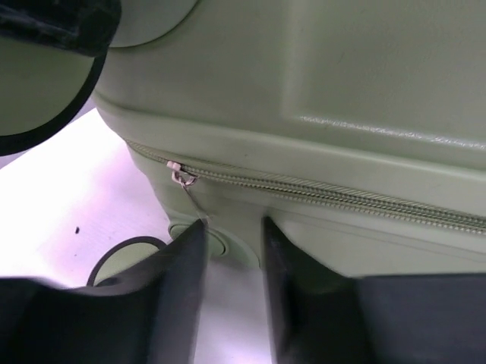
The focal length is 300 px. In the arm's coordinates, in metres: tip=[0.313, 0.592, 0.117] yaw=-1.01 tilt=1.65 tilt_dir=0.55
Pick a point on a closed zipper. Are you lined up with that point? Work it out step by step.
Closed zipper: pixel (326, 196)
Going straight down, the gripper lands at: (232, 219)
Offset right in the image ≈ 0.041 m
Offset up in the image ≈ -0.012 m, ignoring height (the point only appears above the landing spot because of the viewpoint)
Image right, in the arm's axes = (cos(yaw), sin(yaw)) = (cos(-1.01), sin(-1.01)) = (0.532, -0.847)
Image up, in the arm's axes = (-sin(yaw), cos(yaw)) = (0.847, 0.532)
Move = offset right × image right + offset up × image up = 0.041 × (0.532, -0.847) + (-0.012) × (0.847, 0.532) = (0.012, -0.041) m
New position = tip + move = (0.313, 0.592) + (0.012, -0.041) = (0.325, 0.551) m
Length of the move = √(0.012² + (-0.041)²) = 0.043 m
Lined up (within 0.02 m)? 0.043 ≥ 0.02, so no
